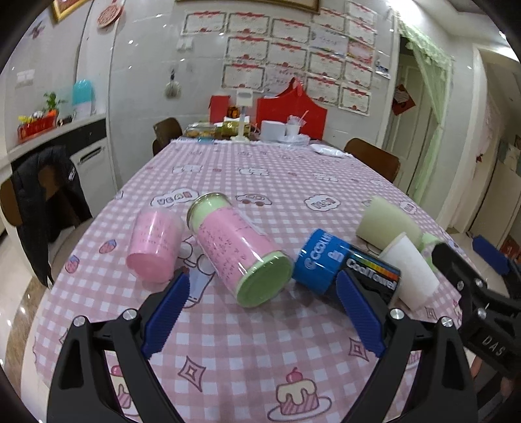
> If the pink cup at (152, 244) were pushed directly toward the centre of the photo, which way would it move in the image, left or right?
right
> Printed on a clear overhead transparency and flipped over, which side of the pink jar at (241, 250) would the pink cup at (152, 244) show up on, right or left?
right
